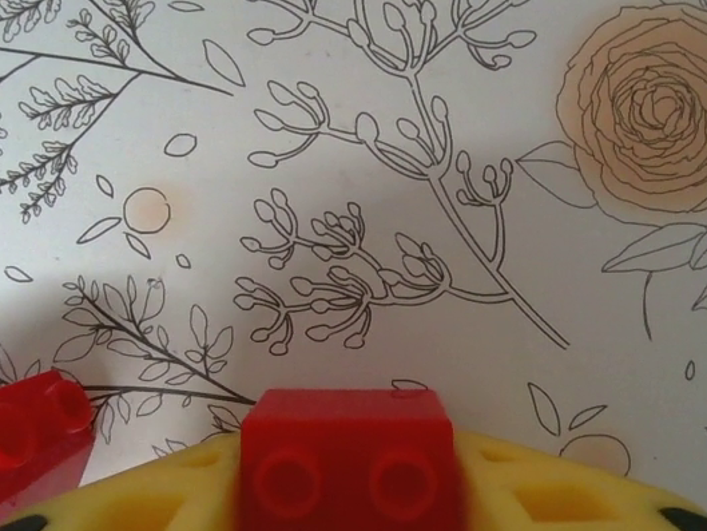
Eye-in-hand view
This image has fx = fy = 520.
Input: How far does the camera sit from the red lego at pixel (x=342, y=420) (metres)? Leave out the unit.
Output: 0.077
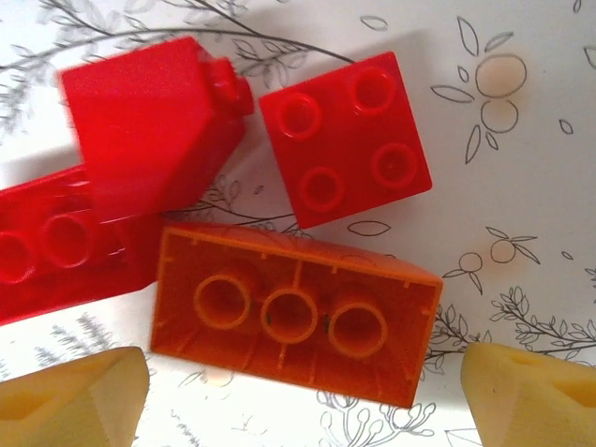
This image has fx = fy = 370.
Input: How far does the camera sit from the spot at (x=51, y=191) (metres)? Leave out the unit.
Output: 0.090
